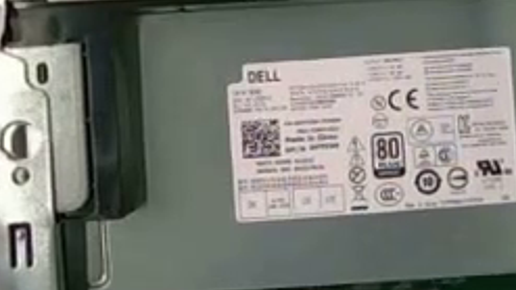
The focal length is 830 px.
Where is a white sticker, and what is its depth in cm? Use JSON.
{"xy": [397, 130], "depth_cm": 22.4}
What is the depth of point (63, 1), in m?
0.213
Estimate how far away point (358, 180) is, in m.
0.223
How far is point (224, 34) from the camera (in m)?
0.223
